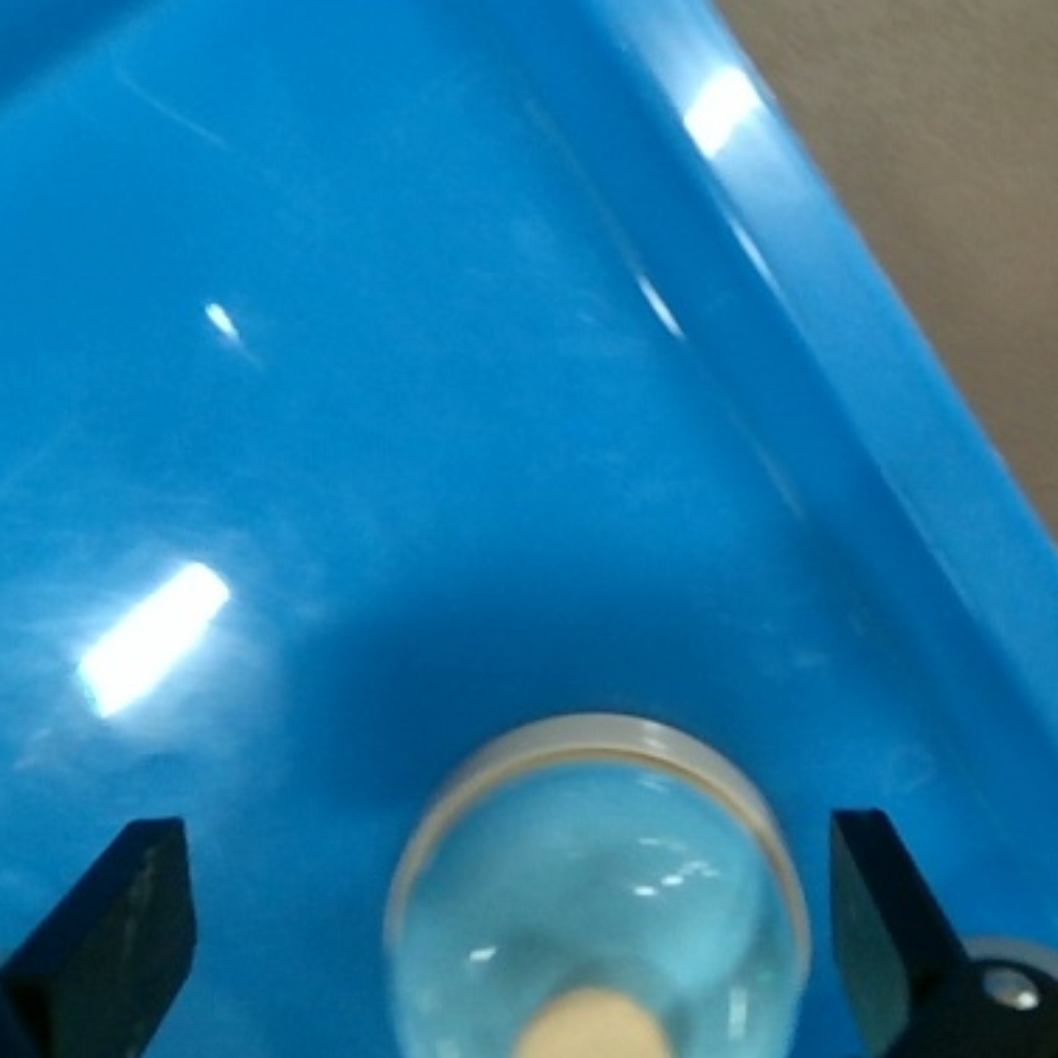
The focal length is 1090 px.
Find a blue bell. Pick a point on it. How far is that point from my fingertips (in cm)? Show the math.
Where the fingertips would meet: at (512, 834), depth ≈ 16.4 cm
Blue bell: at (595, 904), depth ≈ 13.8 cm
Ahead = object depth - fingertip depth = 13.8 - 16.4 = -2.6 cm
Right of the fingertips ≈ 1.2 cm
Down from the fingertips ≈ 0.0 cm
Straight-line distance = √(ahead² + right² + down²) = √((-2.6)² + 1.2² + 0.0²) = 2.9 cm
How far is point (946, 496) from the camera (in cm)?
14.0
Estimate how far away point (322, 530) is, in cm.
17.5
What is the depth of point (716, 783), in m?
0.159
